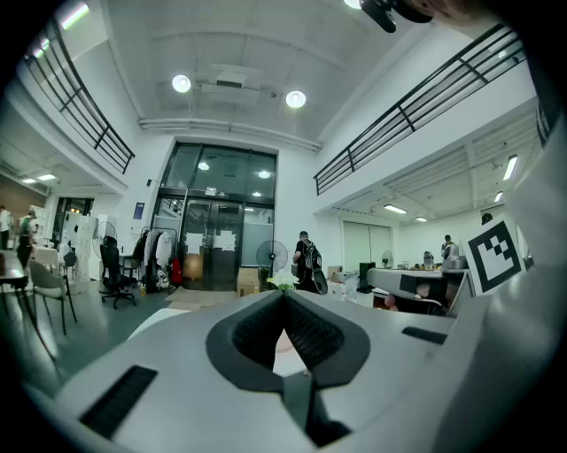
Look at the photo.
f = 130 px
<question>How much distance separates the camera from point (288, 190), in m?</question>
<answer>4.383 m, roughly.</answer>
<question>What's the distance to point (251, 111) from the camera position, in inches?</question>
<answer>156.0 in from the camera.</answer>
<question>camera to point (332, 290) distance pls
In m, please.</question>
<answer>Around 3.424 m.</answer>
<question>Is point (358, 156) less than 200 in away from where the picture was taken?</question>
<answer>Yes</answer>
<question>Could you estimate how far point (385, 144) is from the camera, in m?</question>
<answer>Its depth is about 2.187 m.</answer>
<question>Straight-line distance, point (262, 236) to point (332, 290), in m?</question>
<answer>Around 2.614 m.</answer>
